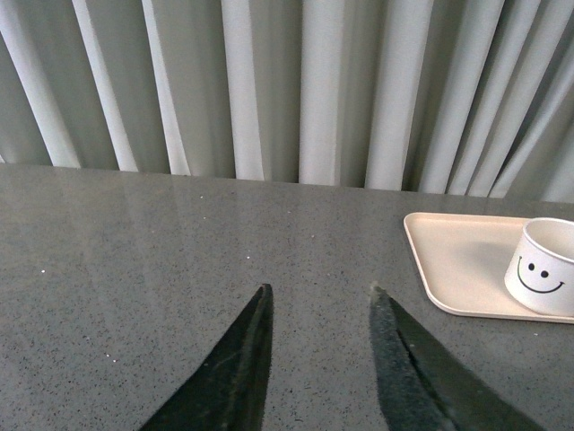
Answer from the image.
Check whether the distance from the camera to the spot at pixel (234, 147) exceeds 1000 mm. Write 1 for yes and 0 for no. 0
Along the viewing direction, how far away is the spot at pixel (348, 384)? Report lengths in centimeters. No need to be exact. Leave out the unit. 34
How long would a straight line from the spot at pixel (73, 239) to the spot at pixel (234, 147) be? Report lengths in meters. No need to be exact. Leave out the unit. 0.32
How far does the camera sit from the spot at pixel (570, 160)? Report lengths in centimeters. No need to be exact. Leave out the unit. 64
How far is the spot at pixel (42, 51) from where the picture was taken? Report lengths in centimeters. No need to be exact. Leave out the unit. 64
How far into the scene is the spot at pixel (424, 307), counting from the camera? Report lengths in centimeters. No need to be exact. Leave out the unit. 43
